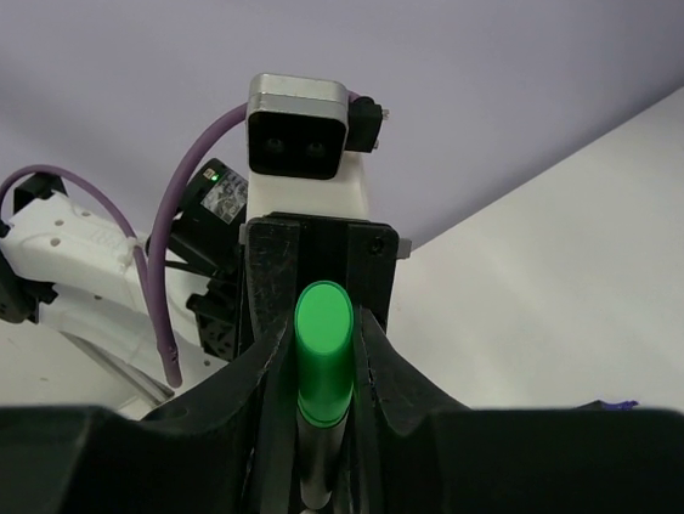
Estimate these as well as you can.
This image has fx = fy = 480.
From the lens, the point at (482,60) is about 0.648 metres away.
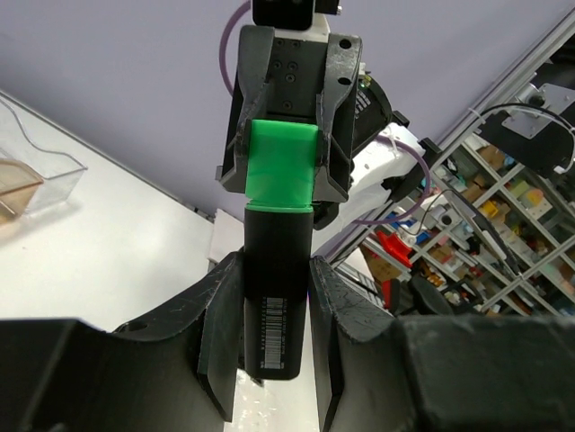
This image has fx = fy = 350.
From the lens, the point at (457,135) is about 0.729 metres away.
